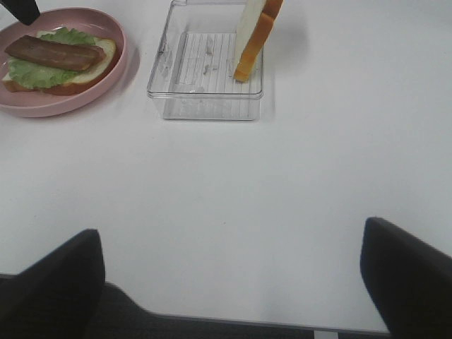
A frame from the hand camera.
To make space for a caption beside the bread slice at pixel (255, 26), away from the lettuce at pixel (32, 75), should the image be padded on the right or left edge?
right
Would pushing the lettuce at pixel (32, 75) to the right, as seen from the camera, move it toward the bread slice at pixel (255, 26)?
yes
